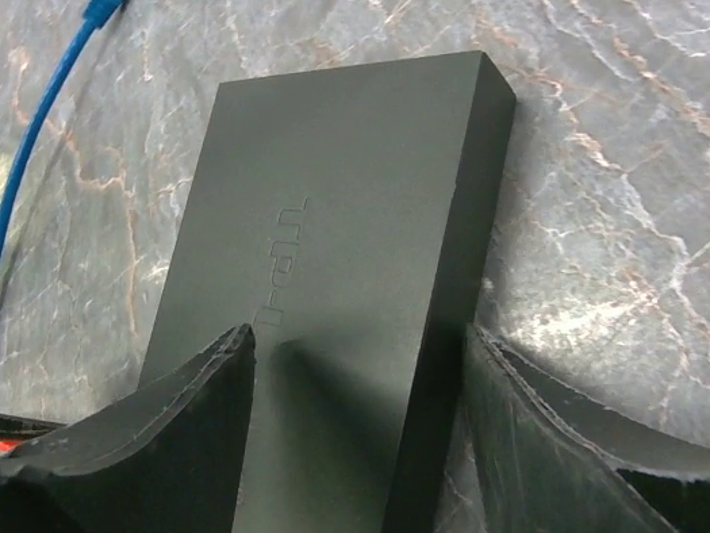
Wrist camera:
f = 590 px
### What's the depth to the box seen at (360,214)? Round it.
0.15 m

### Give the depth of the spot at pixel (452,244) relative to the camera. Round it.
0.14 m

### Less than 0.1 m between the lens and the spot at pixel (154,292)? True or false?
false

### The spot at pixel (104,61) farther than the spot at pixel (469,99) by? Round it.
0.17 m

